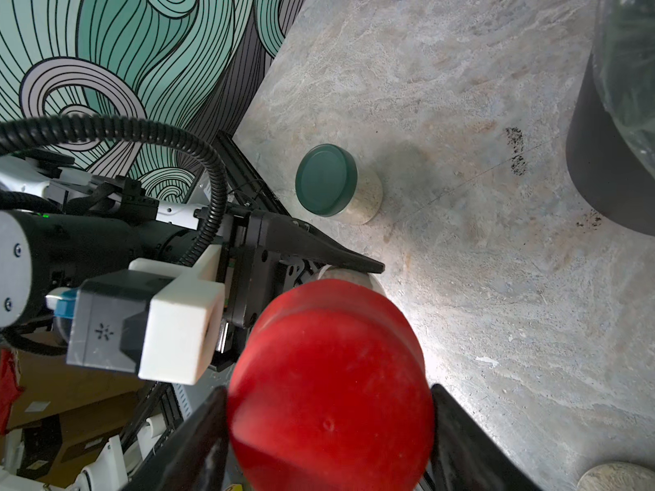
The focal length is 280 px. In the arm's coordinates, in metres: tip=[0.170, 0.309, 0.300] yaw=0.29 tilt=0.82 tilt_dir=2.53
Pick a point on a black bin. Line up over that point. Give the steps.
Black bin: at (610, 183)
Spot straight below the gripper: (324, 399)
Offset right in the image ~ 0.126 m
Offset up in the image ~ 0.113 m
Image right, in the arm's axes = (cos(yaw), sin(yaw)) = (cos(0.29), sin(0.29)) = (0.958, 0.286)
Image up, in the arm's axes = (-sin(yaw), cos(yaw)) = (-0.286, 0.958)
Move = offset right * image right + offset up * image up = 0.126 * (0.958, 0.286) + 0.113 * (-0.286, 0.958) = (0.088, 0.144) m
New position = tip + move = (0.170, 0.309) + (0.088, 0.144) = (0.258, 0.453) m
Distance to move = sqrt(0.088**2 + 0.144**2) = 0.169 m
Already lined up (within 0.02 m)? 0.169 >= 0.02, so no
